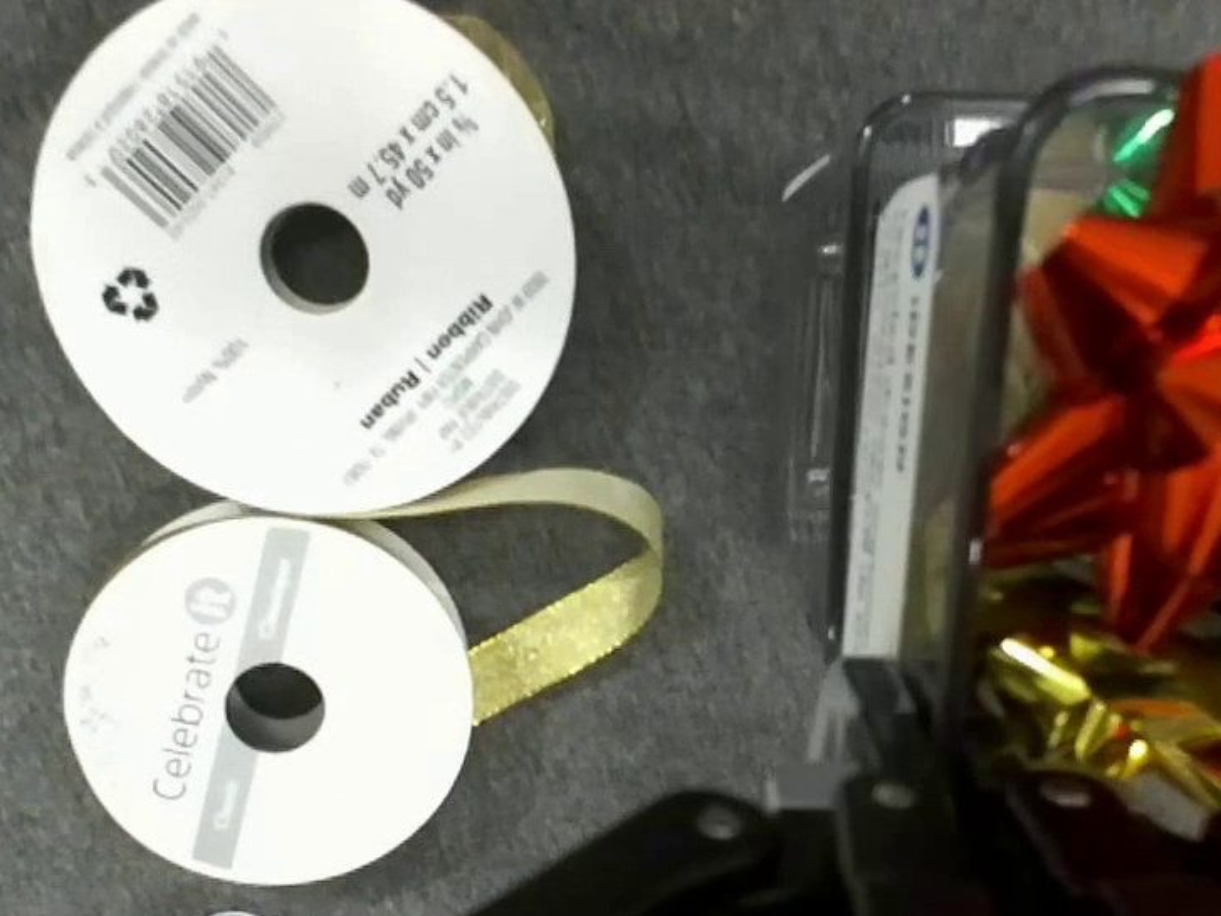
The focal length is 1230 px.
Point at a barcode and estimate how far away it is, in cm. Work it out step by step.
Location: (183, 140)
Edges: (130, 199), (247, 74)
Span in the image = √((247 - 130)² + (199 - 74)²) = 171 px
Actual span ≈ 3.1 cm
Depth = focal length × actual span / span in the image = 1230 × 3.1 / 171 = 22.3 cm
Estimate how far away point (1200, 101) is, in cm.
13.5
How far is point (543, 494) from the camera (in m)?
0.250
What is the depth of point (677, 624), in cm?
29.1
